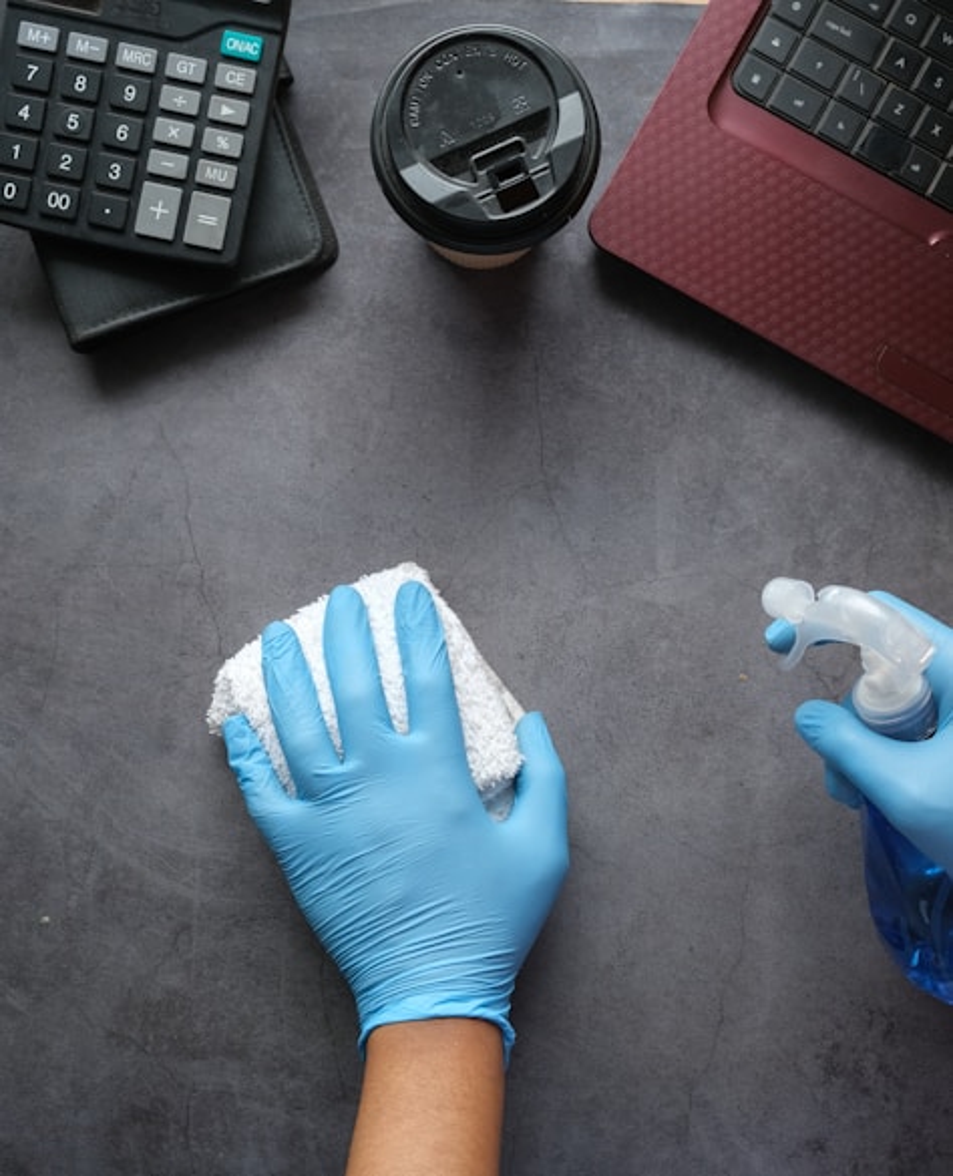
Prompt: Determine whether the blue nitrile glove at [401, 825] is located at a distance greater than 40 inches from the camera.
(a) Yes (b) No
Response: (b)

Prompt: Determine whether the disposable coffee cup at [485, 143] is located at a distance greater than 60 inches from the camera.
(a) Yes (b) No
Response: (b)

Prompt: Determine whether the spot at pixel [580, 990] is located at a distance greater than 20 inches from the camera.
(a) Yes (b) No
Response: (a)

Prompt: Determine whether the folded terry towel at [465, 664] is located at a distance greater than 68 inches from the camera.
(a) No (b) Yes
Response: (a)

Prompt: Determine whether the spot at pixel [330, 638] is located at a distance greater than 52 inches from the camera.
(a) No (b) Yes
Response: (a)

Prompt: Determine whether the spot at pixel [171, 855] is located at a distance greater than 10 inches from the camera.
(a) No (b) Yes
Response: (b)

